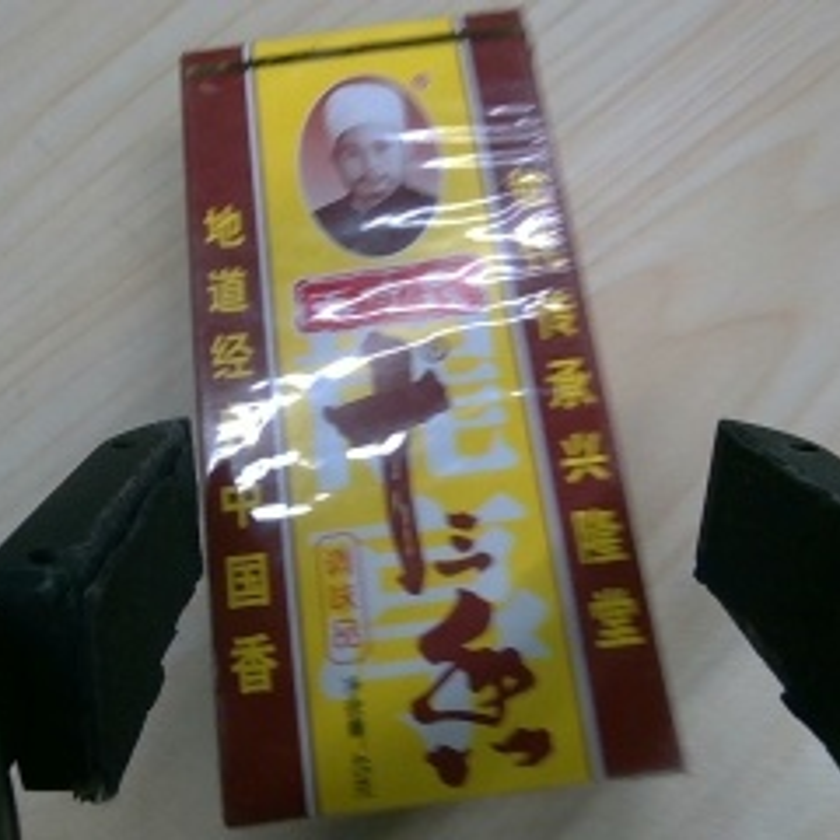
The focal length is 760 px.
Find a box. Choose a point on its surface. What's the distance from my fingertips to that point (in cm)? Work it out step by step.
Where the fingertips would meet: pixel (449, 470), depth ≈ 11.4 cm
Box: pixel (439, 673), depth ≈ 9.8 cm
Ahead = object depth - fingertip depth = 9.8 - 11.4 = -1.6 cm
Right of the fingertips ≈ -0.3 cm
Down from the fingertips ≈ 2.5 cm
Distance = √(ahead² + right² + down²) = √((-1.6)² + (-0.3)² + 2.5²) = 3.0 cm
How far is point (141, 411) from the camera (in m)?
0.14
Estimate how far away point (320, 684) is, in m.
0.10
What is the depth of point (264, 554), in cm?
10.3
